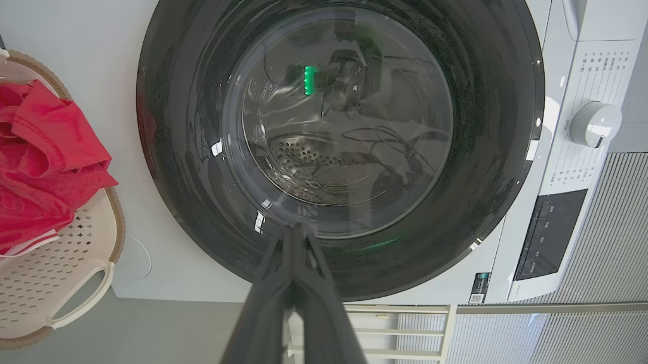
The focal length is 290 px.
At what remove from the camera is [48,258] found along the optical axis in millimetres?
357

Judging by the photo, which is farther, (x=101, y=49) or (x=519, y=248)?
(x=519, y=248)

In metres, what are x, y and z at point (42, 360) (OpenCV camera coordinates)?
(-0.412, 0.265, 0.377)

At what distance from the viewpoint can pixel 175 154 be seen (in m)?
0.340

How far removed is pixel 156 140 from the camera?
0.332 m

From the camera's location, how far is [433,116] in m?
0.344

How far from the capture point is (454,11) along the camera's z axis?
11.17 inches

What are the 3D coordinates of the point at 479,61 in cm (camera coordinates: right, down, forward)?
(15.4, -11.9, 29.5)

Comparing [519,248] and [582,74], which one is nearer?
[582,74]

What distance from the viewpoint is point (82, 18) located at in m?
0.306

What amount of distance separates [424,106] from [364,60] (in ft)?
0.288

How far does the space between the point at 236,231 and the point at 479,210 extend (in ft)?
1.002

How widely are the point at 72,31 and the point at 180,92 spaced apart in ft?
0.530

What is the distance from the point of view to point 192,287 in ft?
1.589

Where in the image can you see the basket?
(80, 297)

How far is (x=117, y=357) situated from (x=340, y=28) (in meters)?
0.694

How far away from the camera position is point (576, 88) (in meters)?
0.331
